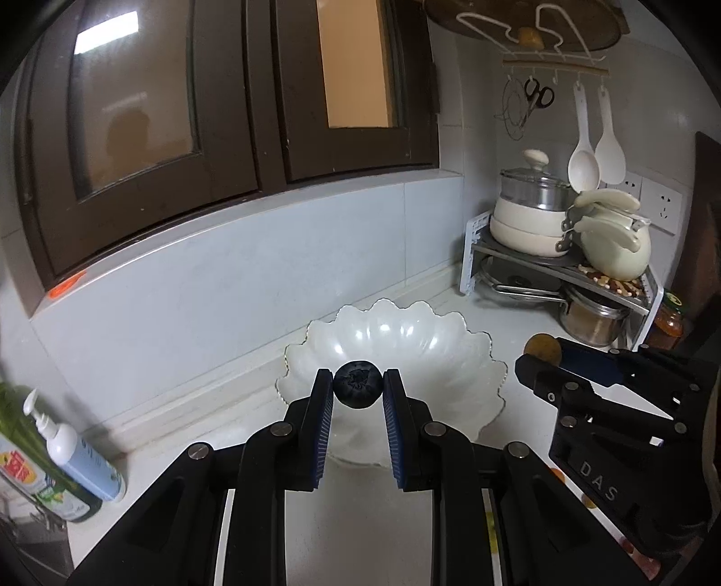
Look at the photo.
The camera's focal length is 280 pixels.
So how far away from us is the white scalloped bowl at pixel (451,343) in this picture?
A) 153.8in
B) 71.7in
C) 15.6in
D) 33.4in
Answer: C)
Check which of the dark blueberry at pixel (358,390) and pixel (359,456) is farther from the camera.
A) pixel (359,456)
B) the dark blueberry at pixel (358,390)
Answer: A)
If I'm looking through this camera, how far away is pixel (551,321)?
A) 58.9in
B) 10.2in
C) 32.9in
D) 18.3in
Answer: D)
Say how far the white scalloped bowl at pixel (451,343) is from pixel (476,351).
A) 0.2in
B) 0.4in
C) 0.9in
D) 1.9in
Answer: D)
For this image, determine the depth of pixel (476,351).
A) 14.0in
B) 26.3in
Answer: A)
Tell me the distance from the viewpoint to pixel (315,157).
A) 32.0in
B) 15.0in
C) 21.9in
D) 46.8in
Answer: B)
